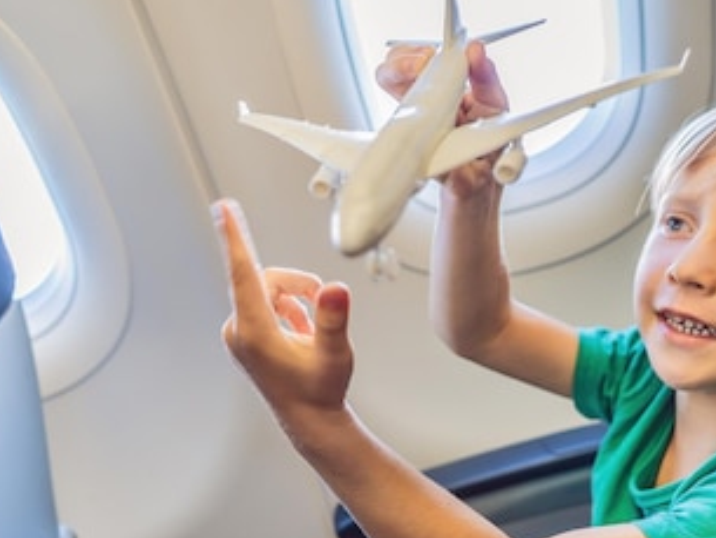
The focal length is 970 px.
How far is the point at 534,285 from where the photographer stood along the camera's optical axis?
165 centimetres

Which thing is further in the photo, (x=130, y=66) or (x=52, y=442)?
(x=52, y=442)

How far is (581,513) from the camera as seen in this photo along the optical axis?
1509 millimetres

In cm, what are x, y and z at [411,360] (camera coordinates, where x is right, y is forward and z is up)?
(9, 168, -16)

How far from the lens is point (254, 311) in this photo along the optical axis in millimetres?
650

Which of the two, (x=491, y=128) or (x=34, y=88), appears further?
(x=34, y=88)

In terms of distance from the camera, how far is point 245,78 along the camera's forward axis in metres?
1.37

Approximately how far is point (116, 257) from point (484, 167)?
70cm

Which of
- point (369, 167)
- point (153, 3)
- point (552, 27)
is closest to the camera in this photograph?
point (369, 167)

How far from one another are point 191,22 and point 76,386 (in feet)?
2.20

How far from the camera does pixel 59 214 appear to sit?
1513 millimetres

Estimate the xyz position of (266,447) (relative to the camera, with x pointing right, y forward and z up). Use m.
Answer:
(-0.16, 1.72, -0.32)

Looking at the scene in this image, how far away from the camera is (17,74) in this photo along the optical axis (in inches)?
53.2

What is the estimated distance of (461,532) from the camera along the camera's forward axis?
750 millimetres

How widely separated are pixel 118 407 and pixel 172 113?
56cm

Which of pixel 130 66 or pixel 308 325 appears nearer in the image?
pixel 308 325

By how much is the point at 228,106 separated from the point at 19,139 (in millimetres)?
380

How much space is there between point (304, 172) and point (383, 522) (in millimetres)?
814

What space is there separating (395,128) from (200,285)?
0.95 meters

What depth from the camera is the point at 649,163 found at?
155 cm

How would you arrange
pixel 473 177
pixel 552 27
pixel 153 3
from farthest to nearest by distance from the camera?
pixel 552 27 > pixel 153 3 > pixel 473 177

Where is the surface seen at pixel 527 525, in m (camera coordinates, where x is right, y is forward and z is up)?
(0.26, 1.47, -0.39)

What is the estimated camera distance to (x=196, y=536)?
1.78m
